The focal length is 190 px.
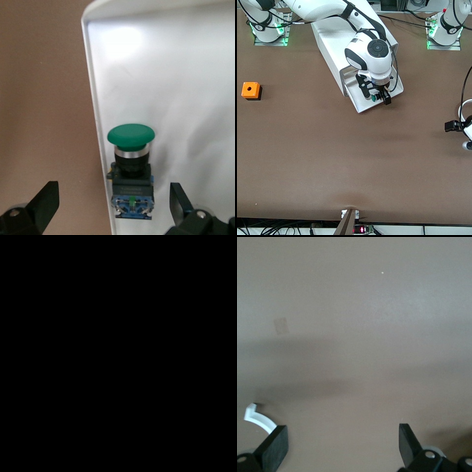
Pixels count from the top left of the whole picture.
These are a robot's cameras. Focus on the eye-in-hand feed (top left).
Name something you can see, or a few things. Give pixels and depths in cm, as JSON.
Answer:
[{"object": "button", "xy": [130, 169], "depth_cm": 15.6}]

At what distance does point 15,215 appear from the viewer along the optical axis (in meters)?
0.107

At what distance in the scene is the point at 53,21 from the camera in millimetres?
238

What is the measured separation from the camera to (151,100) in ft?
0.546

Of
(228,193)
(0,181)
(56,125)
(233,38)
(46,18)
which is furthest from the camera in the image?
(0,181)

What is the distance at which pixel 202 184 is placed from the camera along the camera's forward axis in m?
0.176

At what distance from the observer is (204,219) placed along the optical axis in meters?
0.097

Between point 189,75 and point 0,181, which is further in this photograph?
point 0,181

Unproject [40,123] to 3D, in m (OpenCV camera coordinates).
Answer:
(-0.108, 0.009, 0.274)

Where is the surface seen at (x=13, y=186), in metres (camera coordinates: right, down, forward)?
(-0.164, 0.110, 0.307)

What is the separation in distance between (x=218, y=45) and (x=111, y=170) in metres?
0.138

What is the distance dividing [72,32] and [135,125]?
0.149 metres

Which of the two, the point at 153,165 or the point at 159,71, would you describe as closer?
the point at 159,71

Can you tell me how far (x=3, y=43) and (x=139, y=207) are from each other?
10.18 inches

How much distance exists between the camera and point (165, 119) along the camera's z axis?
168 mm

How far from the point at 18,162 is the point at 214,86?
0.287m

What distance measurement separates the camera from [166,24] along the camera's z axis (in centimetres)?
14.9
